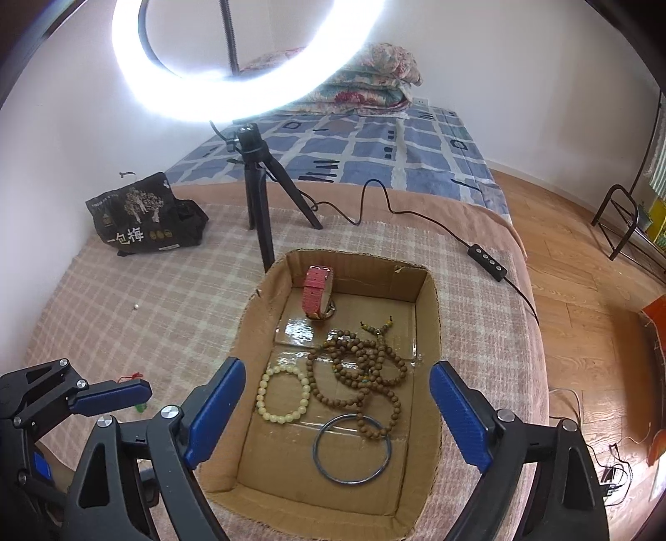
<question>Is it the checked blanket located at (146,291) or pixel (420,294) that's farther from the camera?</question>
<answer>the checked blanket located at (146,291)</answer>
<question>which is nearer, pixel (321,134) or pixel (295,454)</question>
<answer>pixel (295,454)</answer>
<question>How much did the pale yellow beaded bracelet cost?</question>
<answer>Can't tell from the photo</answer>
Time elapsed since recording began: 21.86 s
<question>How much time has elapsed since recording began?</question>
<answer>21.86 seconds</answer>
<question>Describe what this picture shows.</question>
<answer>Black and blue robot grippers surround an open cardboard box of beads and other accessories on a cloth-covered bed, with a lit ring light on a tripod behind it.</answer>
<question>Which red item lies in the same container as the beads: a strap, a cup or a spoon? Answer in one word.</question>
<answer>Strap</answer>
